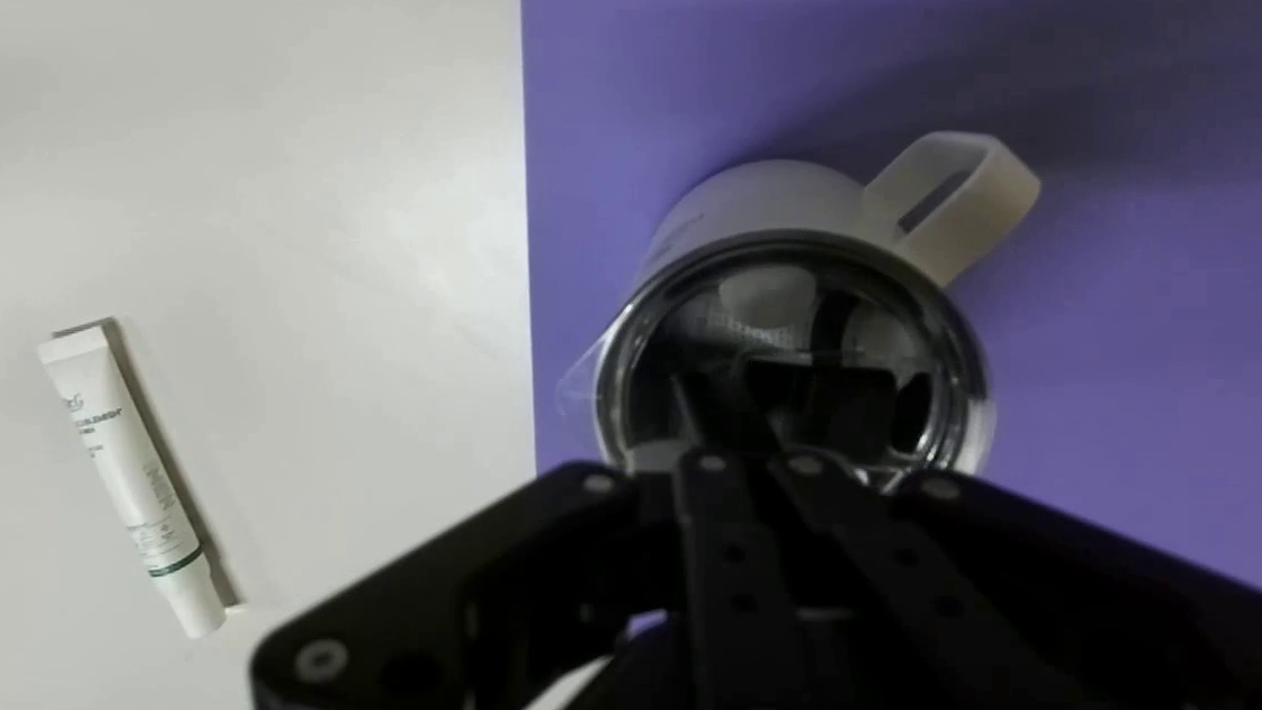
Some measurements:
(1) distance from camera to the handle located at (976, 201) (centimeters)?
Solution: 17.3 cm
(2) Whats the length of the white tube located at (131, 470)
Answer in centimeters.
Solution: 14.1 cm
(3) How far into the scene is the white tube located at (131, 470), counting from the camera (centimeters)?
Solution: 34.2 cm
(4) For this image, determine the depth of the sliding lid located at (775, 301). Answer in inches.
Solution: 7.1 in
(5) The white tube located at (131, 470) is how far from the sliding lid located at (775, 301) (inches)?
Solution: 11.2 in
